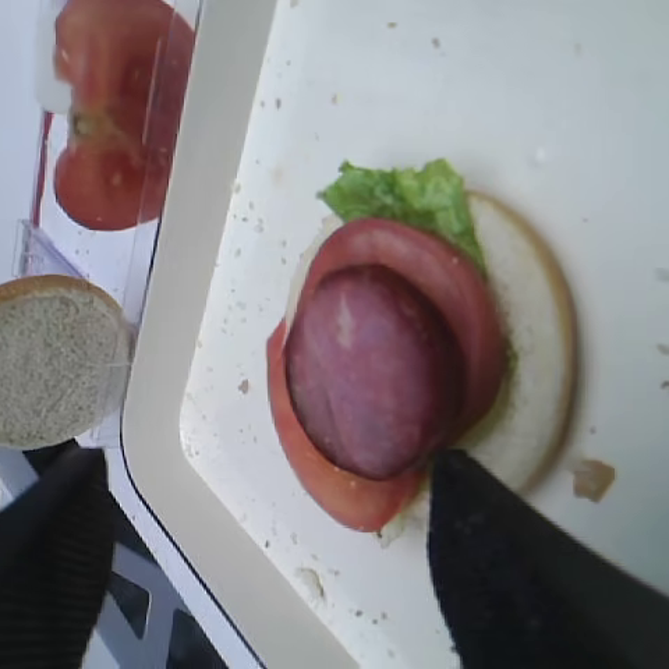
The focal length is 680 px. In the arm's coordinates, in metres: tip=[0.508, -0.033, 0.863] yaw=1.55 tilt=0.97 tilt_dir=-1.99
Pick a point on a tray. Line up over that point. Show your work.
Tray: pixel (560, 103)
Spot straight below the gripper: (515, 442)
Gap right in the picture ≈ 0.003 m
Gap up in the picture ≈ 0.081 m
Picture right, in the arm's axes = (cos(yaw), sin(yaw)) = (cos(1.55), sin(1.55)) = (0.021, 1.000)
Picture up, in the arm's axes = (-sin(yaw), cos(yaw)) = (-1.000, 0.021)
Move = gap right * picture right + gap up * picture up = 0.003 * (0.021, 1.000) + 0.081 * (-1.000, 0.021) = (-0.081, 0.005) m
New position = tip + move = (0.508, -0.033) + (-0.081, 0.005) = (0.427, -0.028) m
Distance to move = sqrt((-0.081)^2 + 0.005^2) = 0.081 m
Lined up already (within 0.02 m)? 0.081 >= 0.02, so no
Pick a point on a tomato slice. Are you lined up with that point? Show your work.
Tomato slice: pixel (361, 502)
Spot straight below the gripper: (515, 442)
Gap right in the picture ≈ -0.043 m
Gap up in the picture ≈ -0.025 m
Picture right, in the arm's axes = (cos(yaw), sin(yaw)) = (cos(1.55), sin(1.55)) = (0.021, 1.000)
Picture up, in the arm's axes = (-sin(yaw), cos(yaw)) = (-1.000, 0.021)
Move = gap right * picture right + gap up * picture up = -0.043 * (0.021, 1.000) + (-0.025) * (-1.000, 0.021) = (0.024, -0.044) m
New position = tip + move = (0.508, -0.033) + (0.024, -0.044) = (0.532, -0.077) m
Distance to move = sqrt(0.024^2 + (-0.044)^2) = 0.050 m
Lined up (within 0.02 m)? 0.050 >= 0.02, so no
